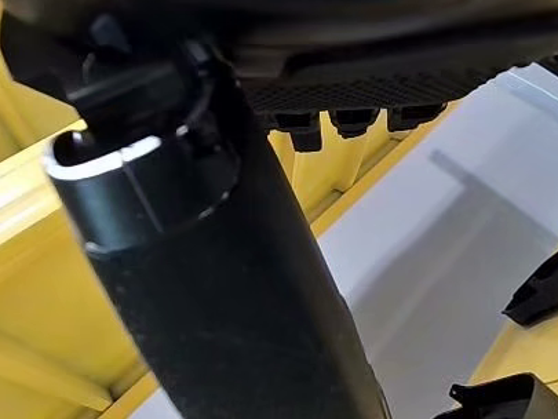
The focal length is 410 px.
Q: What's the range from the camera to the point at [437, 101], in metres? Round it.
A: 0.07 m
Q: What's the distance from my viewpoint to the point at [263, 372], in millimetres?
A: 61 mm
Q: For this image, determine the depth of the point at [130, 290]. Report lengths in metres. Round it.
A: 0.06 m
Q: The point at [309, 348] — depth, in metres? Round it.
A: 0.06 m
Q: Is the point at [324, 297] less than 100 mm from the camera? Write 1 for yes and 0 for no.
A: 1
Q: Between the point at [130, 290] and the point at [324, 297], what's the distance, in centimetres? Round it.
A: 3 cm
